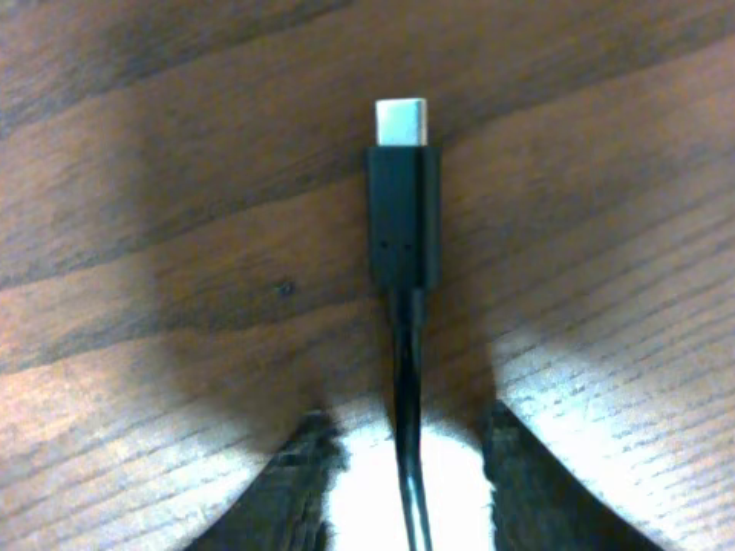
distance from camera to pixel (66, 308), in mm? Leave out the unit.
92

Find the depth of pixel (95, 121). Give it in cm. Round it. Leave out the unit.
8

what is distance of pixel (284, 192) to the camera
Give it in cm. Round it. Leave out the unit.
8

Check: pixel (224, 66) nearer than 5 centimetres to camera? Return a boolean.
False

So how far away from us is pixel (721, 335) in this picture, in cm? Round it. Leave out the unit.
9

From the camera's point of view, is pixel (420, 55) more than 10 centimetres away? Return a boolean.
False

